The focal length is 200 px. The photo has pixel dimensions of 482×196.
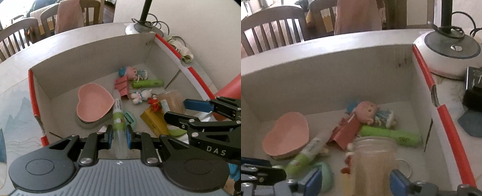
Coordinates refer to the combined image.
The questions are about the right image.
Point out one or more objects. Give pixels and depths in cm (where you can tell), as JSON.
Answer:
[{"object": "box", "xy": [422, 76], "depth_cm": 21.6}, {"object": "glue tube", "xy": [309, 151], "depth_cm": 23.2}, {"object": "lime cylinder", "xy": [392, 135]}]

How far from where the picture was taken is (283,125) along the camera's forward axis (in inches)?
10.40

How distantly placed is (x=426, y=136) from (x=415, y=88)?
6.8cm

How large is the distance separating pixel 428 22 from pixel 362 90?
6.461 ft

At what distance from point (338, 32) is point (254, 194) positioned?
0.92m

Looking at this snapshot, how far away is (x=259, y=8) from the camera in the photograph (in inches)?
156.73

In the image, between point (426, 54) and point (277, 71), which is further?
point (426, 54)

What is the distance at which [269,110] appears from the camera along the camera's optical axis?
12.24 inches

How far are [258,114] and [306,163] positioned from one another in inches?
5.91

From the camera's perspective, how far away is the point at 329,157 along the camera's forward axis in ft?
0.85

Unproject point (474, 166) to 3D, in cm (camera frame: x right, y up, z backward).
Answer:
(15.0, -8.4, -22.2)

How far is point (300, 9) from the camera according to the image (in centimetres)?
79.5

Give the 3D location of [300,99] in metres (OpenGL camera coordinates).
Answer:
(-0.093, -0.001, -0.301)

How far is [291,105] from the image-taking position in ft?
1.01

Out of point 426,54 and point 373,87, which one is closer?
point 373,87

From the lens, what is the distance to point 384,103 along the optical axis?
316 mm

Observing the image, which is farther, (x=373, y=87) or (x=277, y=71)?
(x=373, y=87)

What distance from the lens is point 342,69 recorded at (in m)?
0.27
